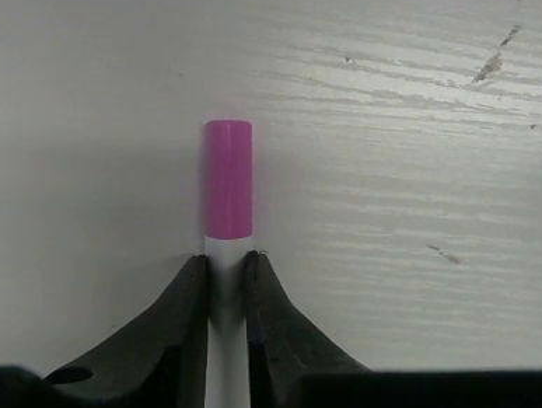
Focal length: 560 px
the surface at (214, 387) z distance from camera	15.2 cm.
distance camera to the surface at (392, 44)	15.0 cm.
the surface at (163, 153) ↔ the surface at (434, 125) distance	7.4 cm.
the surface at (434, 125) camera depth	15.2 cm.
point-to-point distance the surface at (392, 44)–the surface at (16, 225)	11.5 cm.
